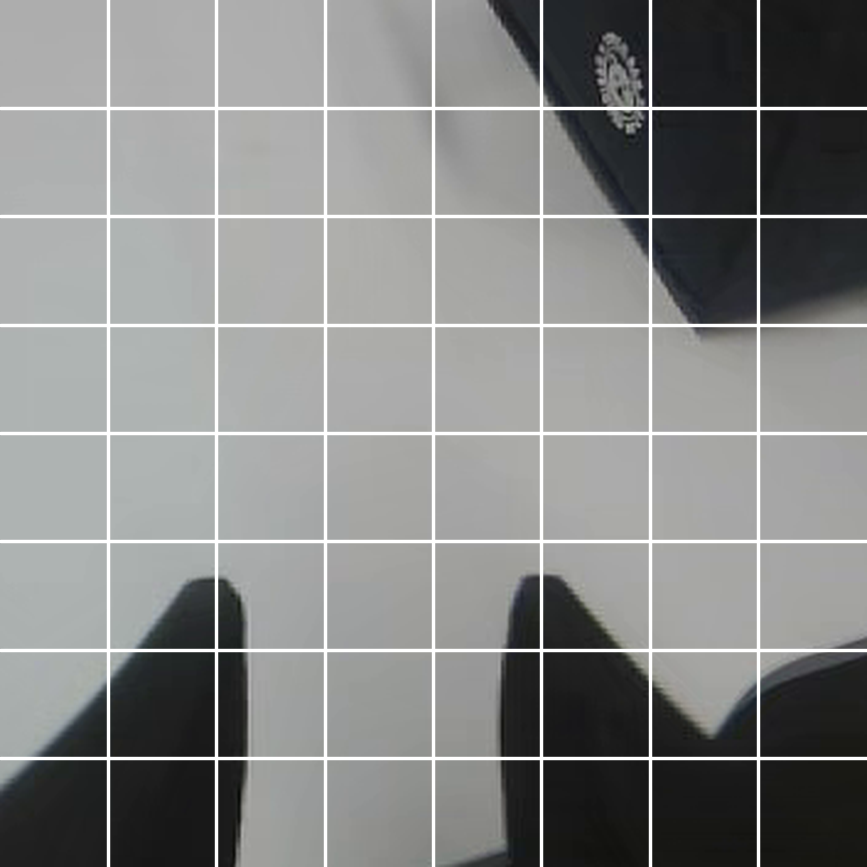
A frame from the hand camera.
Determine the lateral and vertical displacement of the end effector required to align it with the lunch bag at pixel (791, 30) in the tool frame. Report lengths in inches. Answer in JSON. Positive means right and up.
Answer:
{"right_in": 4.6, "up_in": 1.4}
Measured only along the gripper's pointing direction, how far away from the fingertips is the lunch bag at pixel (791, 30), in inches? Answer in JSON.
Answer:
{"value_in": 9.7}
